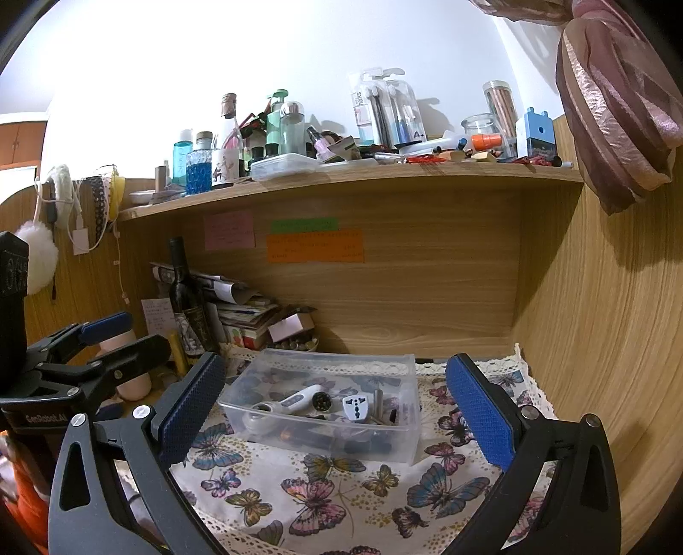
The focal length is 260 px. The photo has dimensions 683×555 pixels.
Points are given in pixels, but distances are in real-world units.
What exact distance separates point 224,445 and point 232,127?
0.478 meters

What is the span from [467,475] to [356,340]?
0.369 m

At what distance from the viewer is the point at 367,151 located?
27.4 centimetres

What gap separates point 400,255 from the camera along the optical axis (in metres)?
0.489

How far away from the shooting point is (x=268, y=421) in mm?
286

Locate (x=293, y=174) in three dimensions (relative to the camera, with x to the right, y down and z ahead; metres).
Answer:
(-0.047, -0.122, 0.277)

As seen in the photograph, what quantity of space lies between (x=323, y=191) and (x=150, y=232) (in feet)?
1.406

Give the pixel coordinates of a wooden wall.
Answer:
(598, 342)

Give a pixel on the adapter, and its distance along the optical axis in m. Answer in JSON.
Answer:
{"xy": [355, 408], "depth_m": 0.340}

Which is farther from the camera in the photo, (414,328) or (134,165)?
(134,165)

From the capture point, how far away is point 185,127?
54.1 centimetres

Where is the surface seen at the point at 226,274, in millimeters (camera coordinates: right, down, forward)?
(-261, -20, 599)

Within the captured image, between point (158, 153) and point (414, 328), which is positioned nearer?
point (414, 328)

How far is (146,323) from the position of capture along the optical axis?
472 mm

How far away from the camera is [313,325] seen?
559mm

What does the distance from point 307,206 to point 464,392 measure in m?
0.474

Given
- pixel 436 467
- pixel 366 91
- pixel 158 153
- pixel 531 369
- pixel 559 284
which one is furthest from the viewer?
pixel 158 153

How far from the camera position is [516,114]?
0.300 metres

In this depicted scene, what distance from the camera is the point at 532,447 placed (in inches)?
1.82
